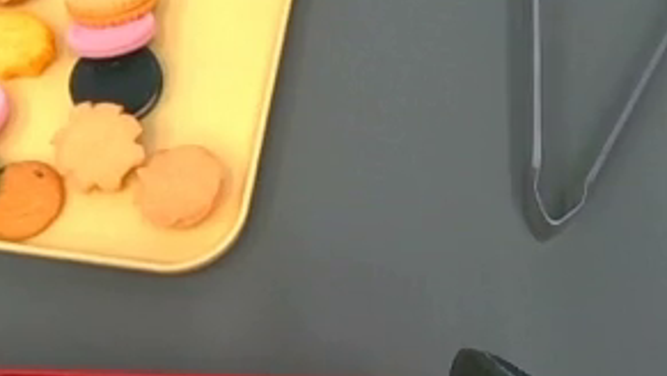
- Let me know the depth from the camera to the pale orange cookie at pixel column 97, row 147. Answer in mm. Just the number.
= 420
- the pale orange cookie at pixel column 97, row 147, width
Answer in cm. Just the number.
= 3.8
